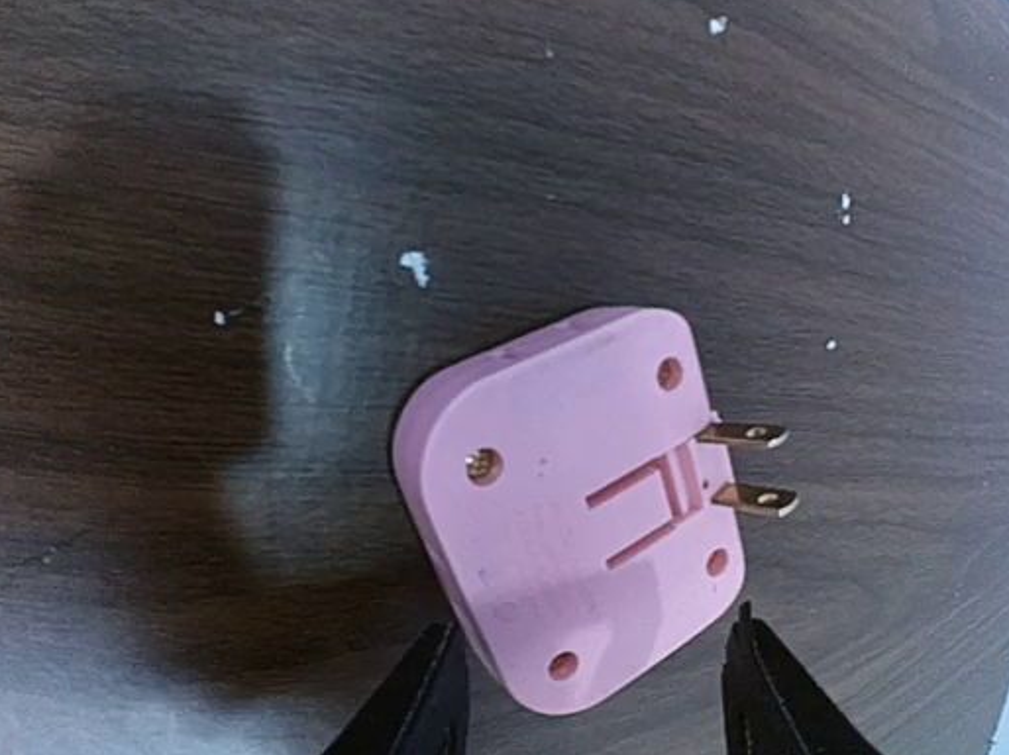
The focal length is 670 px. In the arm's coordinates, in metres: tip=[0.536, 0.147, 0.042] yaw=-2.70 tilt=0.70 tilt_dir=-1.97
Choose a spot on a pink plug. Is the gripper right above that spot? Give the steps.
Pink plug: pixel (576, 510)
Going straight down, the gripper lands at: (562, 631)
Offset right in the image ≈ 0.002 m
Offset up in the image ≈ 0.021 m
Image right, in the arm's axes = (cos(yaw), sin(yaw)) = (cos(-2.70), sin(-2.70)) = (-0.904, -0.427)
Image up, in the arm's axes = (-sin(yaw), cos(yaw)) = (0.427, -0.904)
Move = offset right · image right + offset up · image up = 0.002 · (-0.904, -0.427) + 0.021 · (0.427, -0.904) = (0.007, -0.020) m
New position = tip + move = (0.536, 0.147) + (0.007, -0.020) = (0.543, 0.127) m
Distance to move = √(0.007² + (-0.020)²) = 0.021 m
Lined up (within 0.02 m)? 0.021 ≥ 0.02, so no
